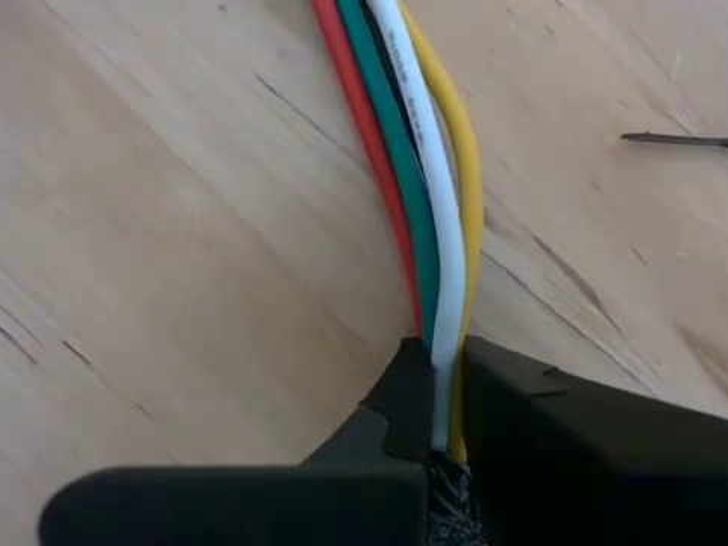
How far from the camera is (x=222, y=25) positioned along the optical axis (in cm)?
9.1

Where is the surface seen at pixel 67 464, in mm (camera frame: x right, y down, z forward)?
(-57, 37, 97)

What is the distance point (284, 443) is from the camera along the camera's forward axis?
0.099 metres

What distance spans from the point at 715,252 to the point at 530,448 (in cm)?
7.2

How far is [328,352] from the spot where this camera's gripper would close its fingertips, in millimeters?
25

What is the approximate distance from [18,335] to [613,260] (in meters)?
0.118

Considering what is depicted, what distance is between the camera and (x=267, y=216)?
3.73 inches

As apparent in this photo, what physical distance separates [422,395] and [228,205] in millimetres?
50

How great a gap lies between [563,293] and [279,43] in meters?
0.074

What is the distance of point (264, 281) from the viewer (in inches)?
3.78

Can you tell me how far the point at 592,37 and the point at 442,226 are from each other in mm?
50

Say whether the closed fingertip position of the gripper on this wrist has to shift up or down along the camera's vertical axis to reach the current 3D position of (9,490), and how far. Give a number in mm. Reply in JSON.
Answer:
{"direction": "down", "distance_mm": 23}

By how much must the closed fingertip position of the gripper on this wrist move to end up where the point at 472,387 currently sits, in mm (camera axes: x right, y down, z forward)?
(3, 1, -25)

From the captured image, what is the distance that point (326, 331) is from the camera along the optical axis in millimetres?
98

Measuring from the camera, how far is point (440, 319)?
9.1 cm

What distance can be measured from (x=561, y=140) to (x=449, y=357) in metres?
0.049

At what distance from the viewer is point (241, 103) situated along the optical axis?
9.2cm

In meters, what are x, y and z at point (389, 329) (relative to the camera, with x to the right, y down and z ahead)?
(0.005, 0.011, 0.098)

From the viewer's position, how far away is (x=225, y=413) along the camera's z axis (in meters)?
0.098

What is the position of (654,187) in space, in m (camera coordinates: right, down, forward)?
(0.060, -0.018, 0.099)

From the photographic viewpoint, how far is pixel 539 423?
6.1 centimetres

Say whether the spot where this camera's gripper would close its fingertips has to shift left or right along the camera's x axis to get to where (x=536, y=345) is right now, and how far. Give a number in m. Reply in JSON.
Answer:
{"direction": "right", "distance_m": 0.020}
